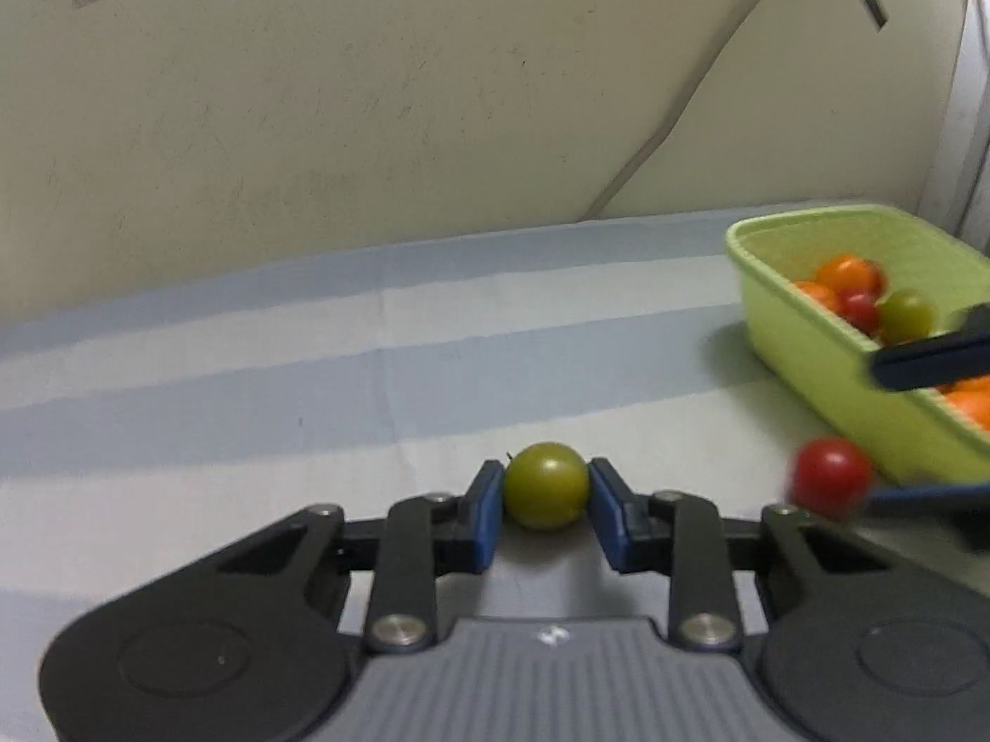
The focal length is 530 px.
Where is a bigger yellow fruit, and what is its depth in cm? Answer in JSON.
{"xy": [545, 485], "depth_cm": 14.0}
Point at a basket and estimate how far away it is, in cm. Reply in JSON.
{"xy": [913, 434], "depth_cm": 15.1}
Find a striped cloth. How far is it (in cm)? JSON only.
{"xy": [151, 428], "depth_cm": 18.4}
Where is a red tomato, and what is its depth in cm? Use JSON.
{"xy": [830, 482], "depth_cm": 15.4}
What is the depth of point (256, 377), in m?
0.216
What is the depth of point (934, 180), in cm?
46.8
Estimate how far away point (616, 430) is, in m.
0.198
